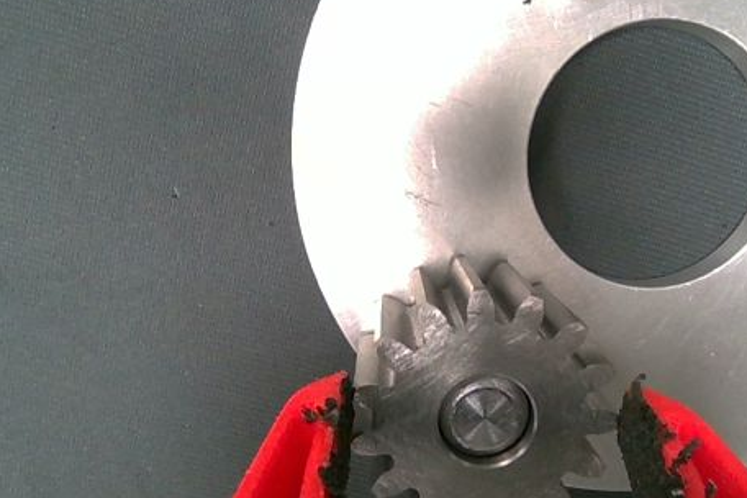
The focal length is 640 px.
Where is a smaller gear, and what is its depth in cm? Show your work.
Position in the image: (475, 387)
Edges: (401, 492), (561, 305)
Apparent size = sqrt((561 - 401)^2 + (492 - 305)^2) = 246 px
Actual size: about 3.7 cm
Distance = focal length * actual size / apparent size = 640 * 3.7 / 246 = 9.6 cm
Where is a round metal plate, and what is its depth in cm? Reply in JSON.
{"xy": [433, 58], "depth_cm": 11.7}
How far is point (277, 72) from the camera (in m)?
0.123
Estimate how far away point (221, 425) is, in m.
0.135
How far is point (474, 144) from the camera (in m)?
0.120
